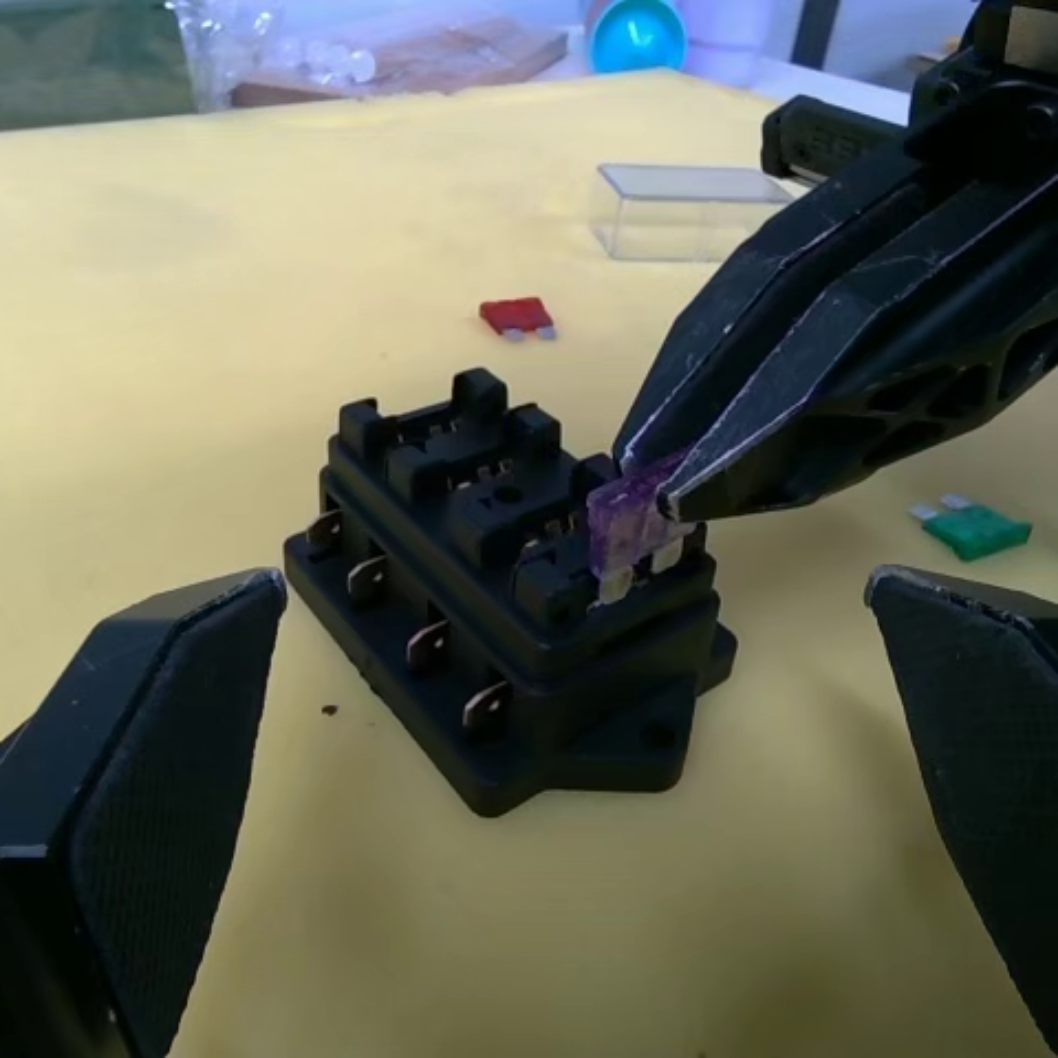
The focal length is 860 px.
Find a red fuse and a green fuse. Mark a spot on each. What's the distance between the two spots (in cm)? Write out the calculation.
Red fuse: at (516, 320), depth ≈ 25.5 cm
Green fuse: at (966, 525), depth ≈ 17.9 cm
Difference across the image ≈ 11.1 cm
Depth difference = 25.5 - 17.9 = 7.6 cm
Distance = √(difference across the image² + depth difference²) = √(11.1² + 7.6²) = 13.5 cm
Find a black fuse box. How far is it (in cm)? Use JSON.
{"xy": [512, 609], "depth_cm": 11.9}
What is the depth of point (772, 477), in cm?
10.5
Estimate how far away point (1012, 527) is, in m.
0.18
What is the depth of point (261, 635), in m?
0.10
